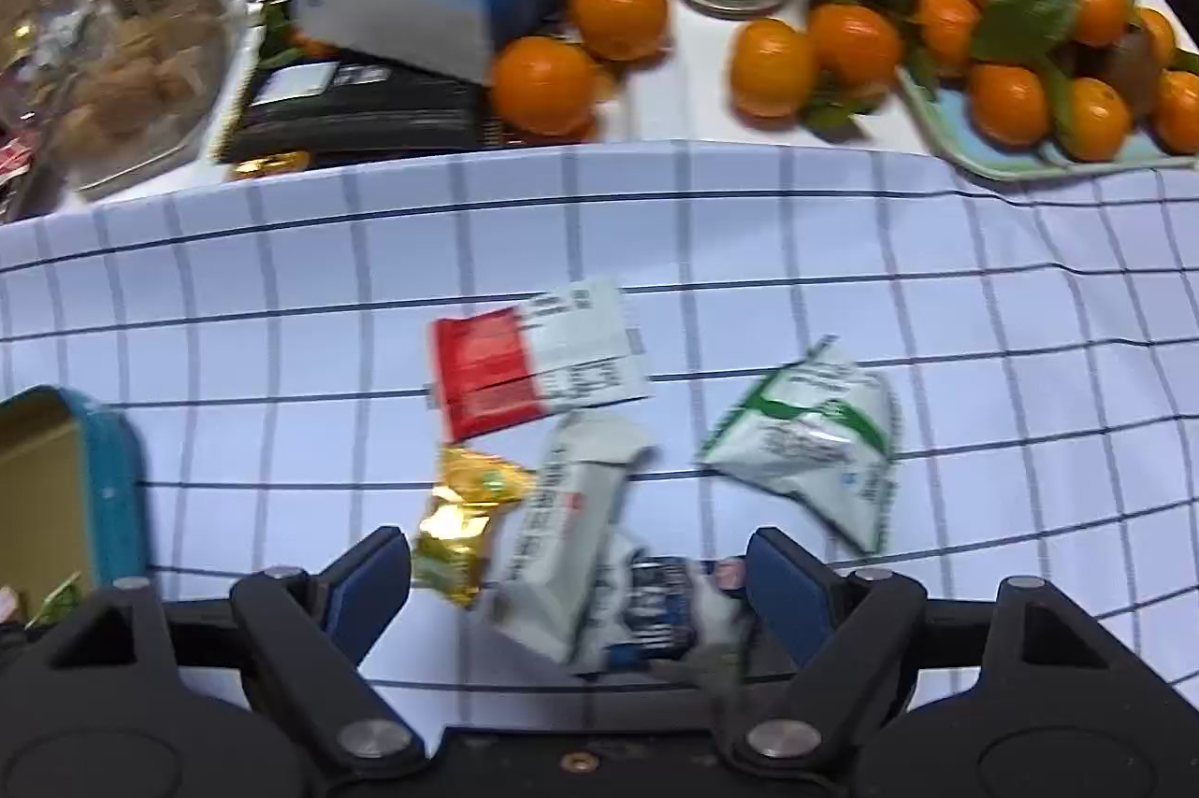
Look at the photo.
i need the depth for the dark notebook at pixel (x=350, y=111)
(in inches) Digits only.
10.9
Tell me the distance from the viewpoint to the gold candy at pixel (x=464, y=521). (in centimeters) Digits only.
22.0
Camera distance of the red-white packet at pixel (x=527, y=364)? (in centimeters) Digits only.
24.2
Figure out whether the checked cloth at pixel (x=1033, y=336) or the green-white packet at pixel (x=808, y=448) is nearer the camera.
green-white packet
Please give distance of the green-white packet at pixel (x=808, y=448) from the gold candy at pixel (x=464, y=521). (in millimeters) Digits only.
111
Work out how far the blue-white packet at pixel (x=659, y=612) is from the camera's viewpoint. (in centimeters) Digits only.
19.2
